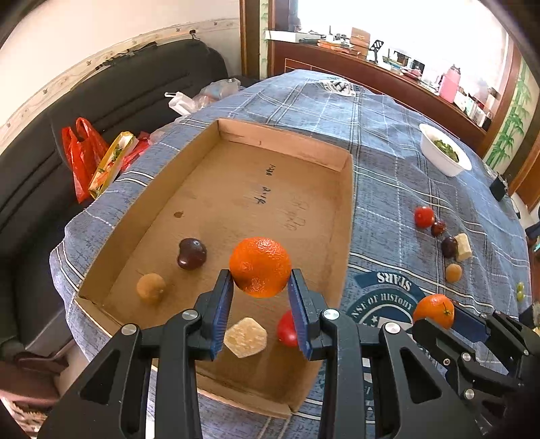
camera-to-tan round fruit at [151, 288] distance - 154mm
estimated depth of the cardboard tray at [344, 216] - 207mm
farther from camera (the dark plum-like fruit at [191, 253] vs the orange at [260, 267]) - The dark plum-like fruit
required jaw opening for the dark plum-like fruit at [191, 253] - 26mm
